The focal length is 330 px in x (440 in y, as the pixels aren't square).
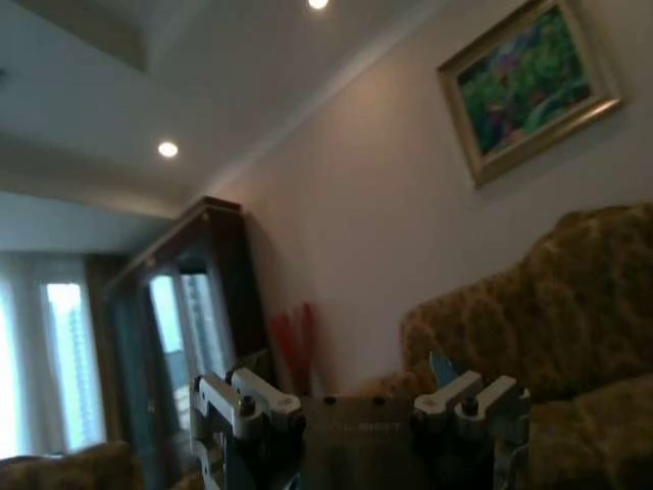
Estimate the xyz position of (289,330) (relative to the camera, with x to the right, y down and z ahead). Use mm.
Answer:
(-312, 448, 2523)

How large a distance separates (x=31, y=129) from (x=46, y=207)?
0.465 metres

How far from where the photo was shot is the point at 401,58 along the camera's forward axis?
233.5 cm

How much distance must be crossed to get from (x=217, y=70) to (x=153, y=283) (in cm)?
155.5

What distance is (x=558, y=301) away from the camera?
1.624 metres

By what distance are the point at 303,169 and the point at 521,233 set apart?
5.218ft

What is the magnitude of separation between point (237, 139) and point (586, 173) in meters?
2.513

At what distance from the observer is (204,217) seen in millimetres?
2560

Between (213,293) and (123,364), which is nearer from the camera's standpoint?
(213,293)

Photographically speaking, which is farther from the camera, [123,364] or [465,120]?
[123,364]

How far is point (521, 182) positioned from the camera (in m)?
1.975

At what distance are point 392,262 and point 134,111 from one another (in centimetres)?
195.7

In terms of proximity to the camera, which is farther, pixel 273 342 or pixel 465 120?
pixel 273 342

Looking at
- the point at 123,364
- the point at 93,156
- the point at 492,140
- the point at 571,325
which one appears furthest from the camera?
the point at 123,364

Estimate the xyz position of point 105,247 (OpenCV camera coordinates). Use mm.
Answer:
(-2209, -27, 3245)

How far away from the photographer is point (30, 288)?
9.710ft

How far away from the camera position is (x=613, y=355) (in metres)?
1.464

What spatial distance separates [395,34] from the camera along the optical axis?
2.348m

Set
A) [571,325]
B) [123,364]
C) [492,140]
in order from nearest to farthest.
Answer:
[571,325] → [492,140] → [123,364]

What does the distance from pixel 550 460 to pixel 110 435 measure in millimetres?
3492

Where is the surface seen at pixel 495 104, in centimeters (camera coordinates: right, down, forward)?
(101.3, -67.5, 203.5)

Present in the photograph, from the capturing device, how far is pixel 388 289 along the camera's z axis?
7.628 ft

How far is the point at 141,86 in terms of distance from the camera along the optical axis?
213.3 cm
